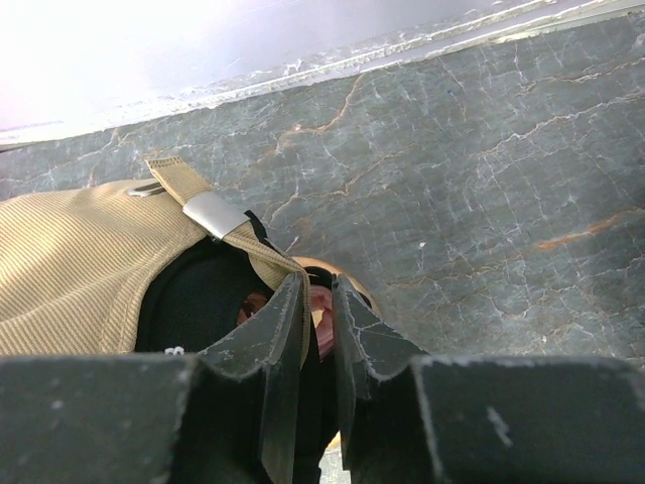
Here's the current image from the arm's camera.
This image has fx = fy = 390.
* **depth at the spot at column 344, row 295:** 12 cm
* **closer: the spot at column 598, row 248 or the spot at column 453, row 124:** the spot at column 598, row 248
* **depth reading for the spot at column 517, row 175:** 29 cm
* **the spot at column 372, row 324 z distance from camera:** 10 cm
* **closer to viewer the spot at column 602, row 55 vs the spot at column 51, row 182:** the spot at column 602, row 55
